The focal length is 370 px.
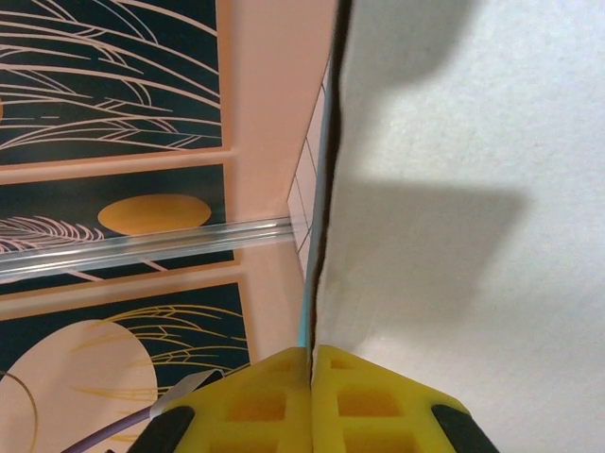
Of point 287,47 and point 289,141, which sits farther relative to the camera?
point 289,141

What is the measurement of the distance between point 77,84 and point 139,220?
0.32m

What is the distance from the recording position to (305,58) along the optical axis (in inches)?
14.73

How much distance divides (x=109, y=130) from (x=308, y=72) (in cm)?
23.0

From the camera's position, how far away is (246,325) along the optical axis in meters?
0.70

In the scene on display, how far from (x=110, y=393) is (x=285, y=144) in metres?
0.51

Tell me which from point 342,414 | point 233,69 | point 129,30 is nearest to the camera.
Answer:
point 342,414

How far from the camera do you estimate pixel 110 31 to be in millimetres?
304

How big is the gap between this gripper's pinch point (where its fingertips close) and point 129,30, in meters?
0.33

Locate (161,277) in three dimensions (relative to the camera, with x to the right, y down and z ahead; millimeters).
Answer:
(-266, 90, 703)

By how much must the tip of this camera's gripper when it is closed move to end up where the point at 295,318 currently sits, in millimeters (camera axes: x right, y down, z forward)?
(-15, 134, 619)

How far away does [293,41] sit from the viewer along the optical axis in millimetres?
351

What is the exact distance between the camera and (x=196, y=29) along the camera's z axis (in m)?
0.32

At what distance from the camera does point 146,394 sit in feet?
2.07

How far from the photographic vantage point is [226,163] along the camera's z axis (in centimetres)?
52.7

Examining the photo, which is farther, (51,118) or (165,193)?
(165,193)

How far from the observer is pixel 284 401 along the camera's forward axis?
6.8 centimetres

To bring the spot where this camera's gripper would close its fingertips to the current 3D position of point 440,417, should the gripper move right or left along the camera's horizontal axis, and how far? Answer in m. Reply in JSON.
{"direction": "right", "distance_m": 0.020}

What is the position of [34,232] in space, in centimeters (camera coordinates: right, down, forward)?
(-42.9, 0.4, 59.2)

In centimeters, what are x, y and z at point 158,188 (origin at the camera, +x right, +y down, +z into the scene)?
(-21.3, -6.2, 55.1)

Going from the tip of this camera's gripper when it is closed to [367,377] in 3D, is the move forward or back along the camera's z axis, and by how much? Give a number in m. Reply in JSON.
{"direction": "back", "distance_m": 0.020}

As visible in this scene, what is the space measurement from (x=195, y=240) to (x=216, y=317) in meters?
0.15

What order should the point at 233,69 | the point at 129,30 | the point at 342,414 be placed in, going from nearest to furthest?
the point at 342,414 < the point at 129,30 < the point at 233,69

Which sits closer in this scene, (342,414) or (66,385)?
(342,414)

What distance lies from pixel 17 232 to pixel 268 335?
445 millimetres

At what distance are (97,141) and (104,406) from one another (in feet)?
1.47

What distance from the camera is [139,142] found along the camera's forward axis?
444 millimetres
